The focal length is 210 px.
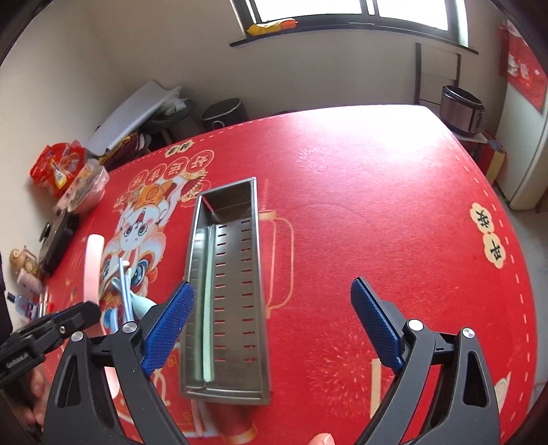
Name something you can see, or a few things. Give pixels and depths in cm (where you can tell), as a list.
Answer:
- tray (255,260): 22.6 cm
- black appliance (57,240)
- pale green chopstick (207,308): 24.4 cm
- bowl (86,190)

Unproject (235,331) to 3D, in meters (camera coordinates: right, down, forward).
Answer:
(-0.040, 0.121, 0.223)

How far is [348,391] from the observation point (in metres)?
0.155

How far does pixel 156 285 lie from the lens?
28.9 centimetres

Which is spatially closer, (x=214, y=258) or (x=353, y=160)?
(x=214, y=258)

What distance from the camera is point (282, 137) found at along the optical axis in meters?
0.420

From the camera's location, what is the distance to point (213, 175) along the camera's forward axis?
15.93 inches

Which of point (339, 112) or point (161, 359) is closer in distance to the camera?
point (161, 359)

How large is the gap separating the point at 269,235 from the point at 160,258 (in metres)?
0.188

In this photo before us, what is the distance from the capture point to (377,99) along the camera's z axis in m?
0.978

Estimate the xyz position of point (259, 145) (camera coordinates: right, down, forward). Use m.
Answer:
(-0.023, -0.173, 0.423)

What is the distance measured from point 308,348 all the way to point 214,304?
127 millimetres

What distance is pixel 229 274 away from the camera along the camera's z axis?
26.9cm

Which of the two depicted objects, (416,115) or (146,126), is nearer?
(416,115)

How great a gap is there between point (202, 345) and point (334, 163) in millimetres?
337

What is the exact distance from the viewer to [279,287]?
24.4 cm

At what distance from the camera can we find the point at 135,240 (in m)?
0.364

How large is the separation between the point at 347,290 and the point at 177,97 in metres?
1.200
